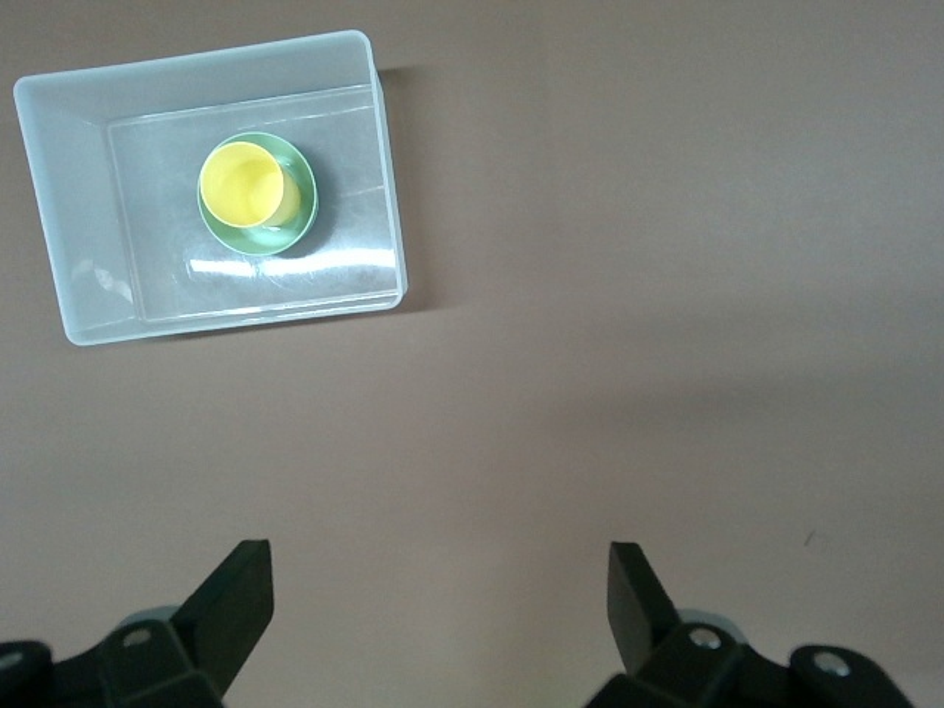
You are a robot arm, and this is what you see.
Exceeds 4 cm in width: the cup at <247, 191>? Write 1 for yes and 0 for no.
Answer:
1
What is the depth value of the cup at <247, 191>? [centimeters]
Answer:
About 54.9 cm
